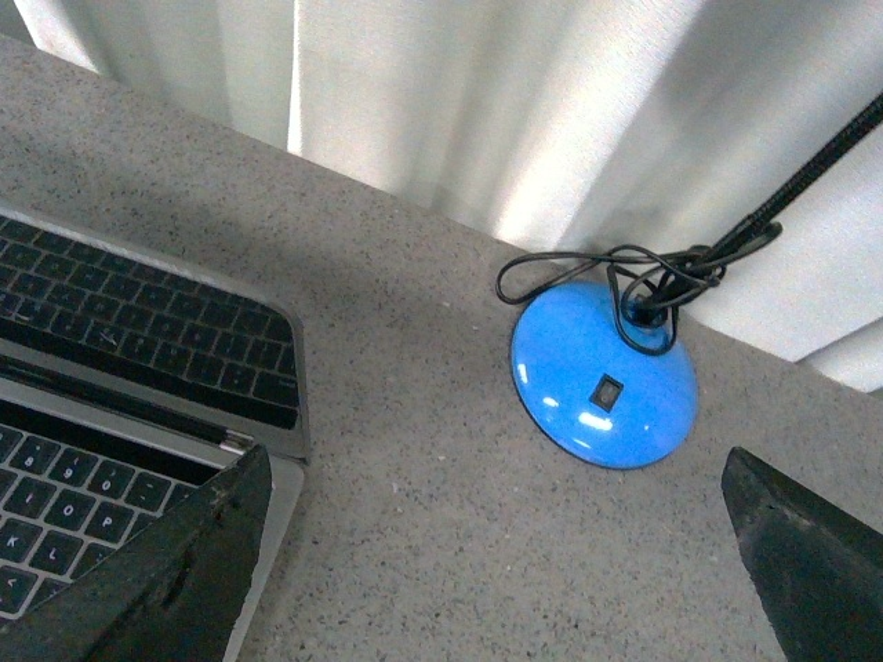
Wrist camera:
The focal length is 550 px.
Q: If the laptop located at [130, 419] is going to bump into the blue-based desk lamp located at [602, 368] by moving sideways, it has to move which way in the picture, left or right?
A: right
Q: After the blue-based desk lamp located at [602, 368] and the laptop located at [130, 419] trade places, the blue-based desk lamp located at [602, 368] ends up on which side of where it started in the image, right or left?
A: left
